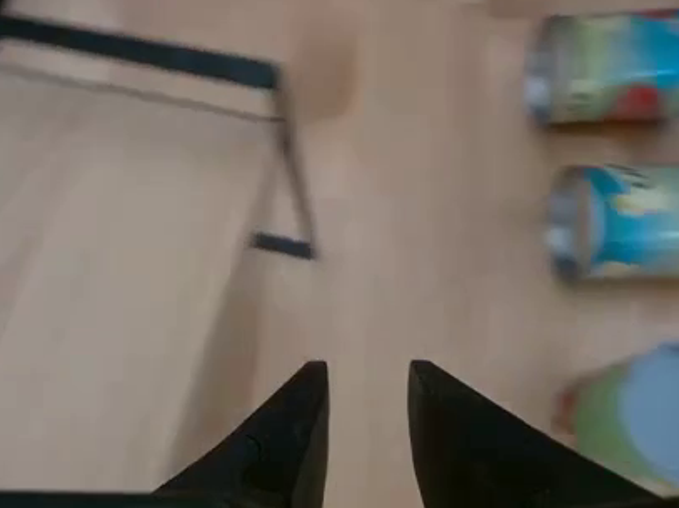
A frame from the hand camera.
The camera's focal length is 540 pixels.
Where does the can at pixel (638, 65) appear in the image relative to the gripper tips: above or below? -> above
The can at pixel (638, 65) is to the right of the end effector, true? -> yes
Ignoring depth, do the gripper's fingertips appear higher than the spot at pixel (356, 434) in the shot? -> yes
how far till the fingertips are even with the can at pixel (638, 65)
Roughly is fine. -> 25cm
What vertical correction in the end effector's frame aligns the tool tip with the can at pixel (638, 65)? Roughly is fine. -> up by 7cm
